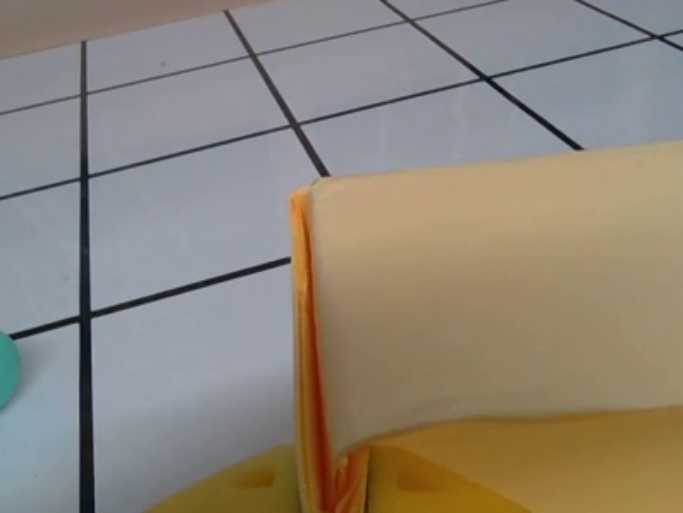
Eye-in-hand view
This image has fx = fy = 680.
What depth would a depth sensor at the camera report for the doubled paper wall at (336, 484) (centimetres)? 7
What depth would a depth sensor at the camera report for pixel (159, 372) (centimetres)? 20
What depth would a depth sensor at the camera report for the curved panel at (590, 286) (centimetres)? 7
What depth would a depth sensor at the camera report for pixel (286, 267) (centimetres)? 24
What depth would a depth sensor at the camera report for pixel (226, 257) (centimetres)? 25
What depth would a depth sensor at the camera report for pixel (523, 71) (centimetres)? 34
